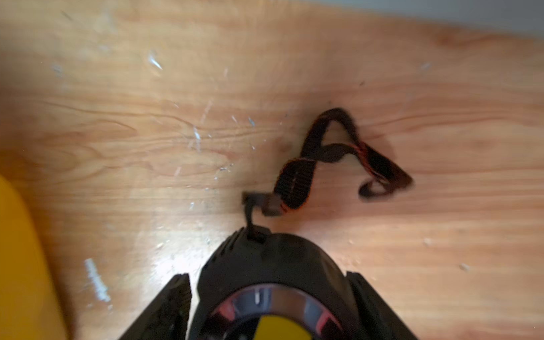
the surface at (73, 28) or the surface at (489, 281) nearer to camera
The surface at (73, 28)
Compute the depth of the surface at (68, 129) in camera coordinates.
About 121 millimetres
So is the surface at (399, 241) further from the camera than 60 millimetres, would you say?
Yes
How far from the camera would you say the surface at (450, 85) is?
About 114 millimetres
